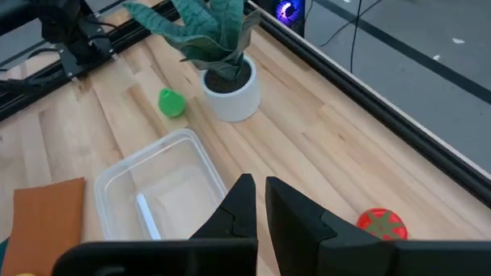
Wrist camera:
Input: Check: the red tomato @ (380, 222) lies to the left of the end effector? Answer yes or no.
Output: no
Input: Lateral offset, tool tip to the potted plant @ (233, 95)?
Output: It's 7 mm left.
Input: Please tell me the depth of the potted plant @ (233, 95) as seen from the camera.
Output: 411 mm or so.
Input: How much does the wrist need to advance for the fingertips to be even with the red tomato @ (380, 222)?
Output: 158 mm from the fingertips.
